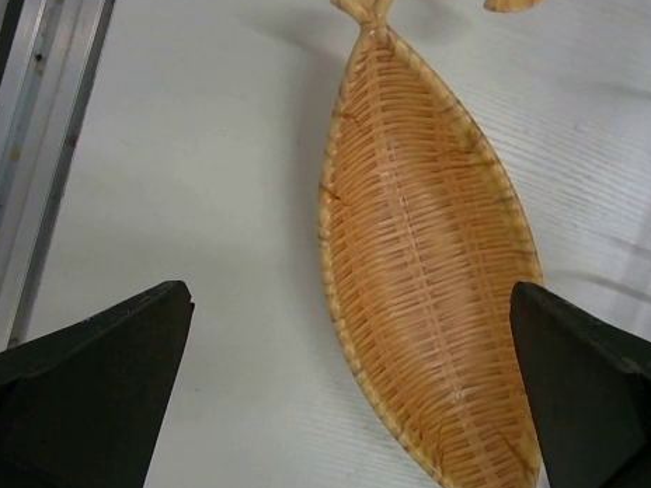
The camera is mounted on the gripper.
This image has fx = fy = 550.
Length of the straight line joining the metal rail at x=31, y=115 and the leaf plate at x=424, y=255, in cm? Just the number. 22.5
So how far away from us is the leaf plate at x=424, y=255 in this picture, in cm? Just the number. 28.4
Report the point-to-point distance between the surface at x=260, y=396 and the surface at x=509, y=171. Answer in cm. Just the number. 18.1
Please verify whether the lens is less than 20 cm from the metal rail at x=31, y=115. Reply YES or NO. NO
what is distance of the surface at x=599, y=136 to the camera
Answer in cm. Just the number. 29.3
